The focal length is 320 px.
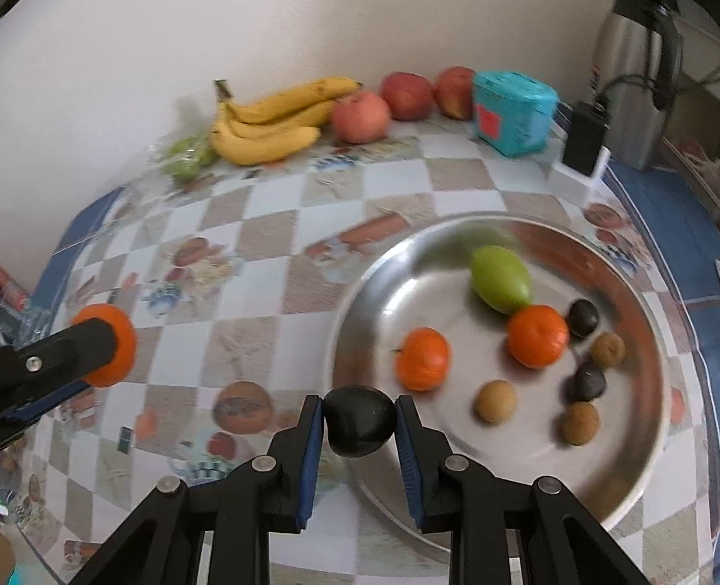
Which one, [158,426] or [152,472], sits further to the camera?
[158,426]

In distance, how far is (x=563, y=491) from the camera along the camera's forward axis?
5.7 centimetres

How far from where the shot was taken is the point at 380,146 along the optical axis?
0.353 m

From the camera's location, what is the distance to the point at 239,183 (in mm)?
367

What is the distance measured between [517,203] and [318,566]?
334 millimetres

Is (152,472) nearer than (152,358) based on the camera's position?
Yes

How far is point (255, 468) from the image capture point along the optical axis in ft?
0.232

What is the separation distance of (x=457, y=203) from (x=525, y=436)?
20.6cm

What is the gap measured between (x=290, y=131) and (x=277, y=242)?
0.575 feet

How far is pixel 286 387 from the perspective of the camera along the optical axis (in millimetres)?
209

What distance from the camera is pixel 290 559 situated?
0.140 m

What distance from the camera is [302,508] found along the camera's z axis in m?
0.064

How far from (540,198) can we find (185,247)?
38.9cm

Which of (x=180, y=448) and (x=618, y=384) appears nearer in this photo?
(x=618, y=384)

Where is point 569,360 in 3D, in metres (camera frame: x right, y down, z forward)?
(0.146, 0.043, 0.179)

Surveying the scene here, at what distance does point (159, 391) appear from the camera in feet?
0.741

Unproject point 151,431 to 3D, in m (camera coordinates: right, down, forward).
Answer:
(-0.179, 0.114, 0.205)
